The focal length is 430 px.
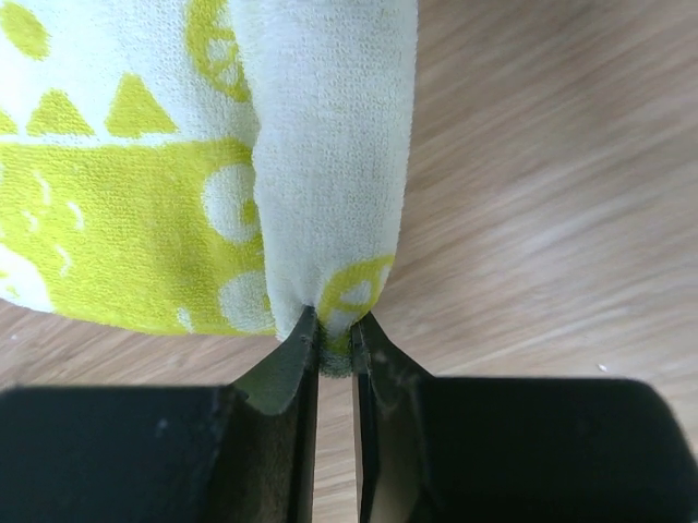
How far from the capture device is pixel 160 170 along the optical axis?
0.134 metres

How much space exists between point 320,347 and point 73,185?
3.85 inches

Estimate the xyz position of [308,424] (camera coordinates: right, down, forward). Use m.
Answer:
(-0.008, 0.032, 0.085)

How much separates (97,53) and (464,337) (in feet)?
0.479

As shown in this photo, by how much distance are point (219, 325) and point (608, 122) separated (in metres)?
0.137

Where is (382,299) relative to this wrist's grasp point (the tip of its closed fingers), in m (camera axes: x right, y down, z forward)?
(0.015, -0.006, 0.004)

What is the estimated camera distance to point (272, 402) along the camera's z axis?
68 millimetres

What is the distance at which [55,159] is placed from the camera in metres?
0.138

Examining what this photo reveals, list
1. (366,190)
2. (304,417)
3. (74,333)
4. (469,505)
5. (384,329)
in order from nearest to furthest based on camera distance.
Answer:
(469,505) < (304,417) < (366,190) < (384,329) < (74,333)

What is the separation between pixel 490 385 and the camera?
0.113 feet

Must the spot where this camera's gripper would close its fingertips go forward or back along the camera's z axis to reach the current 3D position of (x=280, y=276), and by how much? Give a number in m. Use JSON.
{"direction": "back", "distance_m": 0.020}

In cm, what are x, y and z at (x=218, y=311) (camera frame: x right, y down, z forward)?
(-4.6, 1.7, 15.1)

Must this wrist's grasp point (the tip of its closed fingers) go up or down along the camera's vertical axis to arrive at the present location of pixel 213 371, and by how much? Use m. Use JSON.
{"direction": "down", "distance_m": 0.029}

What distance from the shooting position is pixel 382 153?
10.6 centimetres

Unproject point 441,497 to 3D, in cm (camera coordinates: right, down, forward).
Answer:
(0.7, 1.8, 3.4)

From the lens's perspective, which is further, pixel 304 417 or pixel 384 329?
pixel 384 329

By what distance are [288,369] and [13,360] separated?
210mm

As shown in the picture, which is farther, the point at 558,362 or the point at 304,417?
the point at 558,362

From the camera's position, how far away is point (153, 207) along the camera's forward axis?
13.9 cm

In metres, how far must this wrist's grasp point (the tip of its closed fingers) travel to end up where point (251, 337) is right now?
0.047

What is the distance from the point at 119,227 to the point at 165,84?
0.165 ft

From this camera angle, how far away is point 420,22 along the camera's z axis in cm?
11.5

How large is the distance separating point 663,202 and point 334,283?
0.095 meters

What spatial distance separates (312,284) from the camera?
125 millimetres

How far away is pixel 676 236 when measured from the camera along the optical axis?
0.122m

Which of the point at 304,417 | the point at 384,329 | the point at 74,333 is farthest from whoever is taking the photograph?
the point at 74,333

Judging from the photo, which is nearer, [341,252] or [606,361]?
[341,252]
